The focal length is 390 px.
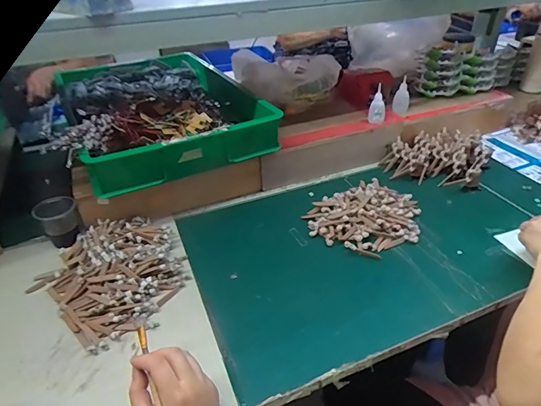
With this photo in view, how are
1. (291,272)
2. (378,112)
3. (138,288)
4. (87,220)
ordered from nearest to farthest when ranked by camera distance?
(138,288) → (291,272) → (87,220) → (378,112)

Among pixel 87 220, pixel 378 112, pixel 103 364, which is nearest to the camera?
pixel 103 364

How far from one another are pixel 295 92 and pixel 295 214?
307 mm

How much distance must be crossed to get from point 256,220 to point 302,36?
57.11 inches

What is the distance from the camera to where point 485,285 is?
61.9 cm

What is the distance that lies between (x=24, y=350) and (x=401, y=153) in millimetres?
787

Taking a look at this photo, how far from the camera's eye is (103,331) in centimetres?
54.9

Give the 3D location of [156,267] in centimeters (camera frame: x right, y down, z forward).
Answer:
(-18.2, 10.3, 62.1)

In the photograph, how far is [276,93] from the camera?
91.6 cm

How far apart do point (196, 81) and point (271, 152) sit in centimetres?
46.2

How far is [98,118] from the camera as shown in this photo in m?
0.664

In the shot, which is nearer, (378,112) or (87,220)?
(87,220)

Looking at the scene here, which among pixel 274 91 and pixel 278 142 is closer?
pixel 278 142

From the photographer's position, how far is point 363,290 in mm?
607

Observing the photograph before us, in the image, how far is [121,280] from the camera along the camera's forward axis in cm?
59.6

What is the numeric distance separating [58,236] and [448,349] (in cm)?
103.6

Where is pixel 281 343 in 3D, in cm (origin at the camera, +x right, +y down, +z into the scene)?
(1.6, 19.5, 53.9)

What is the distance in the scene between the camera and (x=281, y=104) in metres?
0.953

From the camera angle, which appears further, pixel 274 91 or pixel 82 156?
pixel 274 91

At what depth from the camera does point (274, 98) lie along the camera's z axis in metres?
0.927

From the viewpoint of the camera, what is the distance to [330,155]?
0.858 metres

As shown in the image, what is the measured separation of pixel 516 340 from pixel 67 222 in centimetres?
71.4

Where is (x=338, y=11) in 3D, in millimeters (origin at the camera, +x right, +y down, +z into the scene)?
(131, -368, 751)
